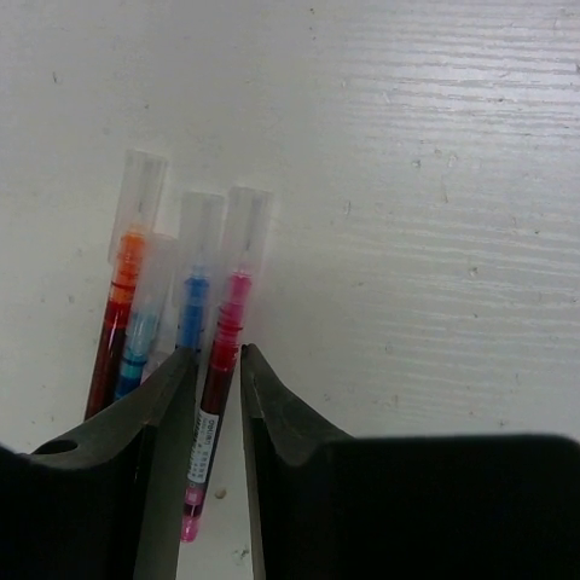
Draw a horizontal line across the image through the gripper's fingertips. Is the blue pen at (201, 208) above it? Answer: yes
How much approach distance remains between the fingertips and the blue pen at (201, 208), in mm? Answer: 54 millimeters
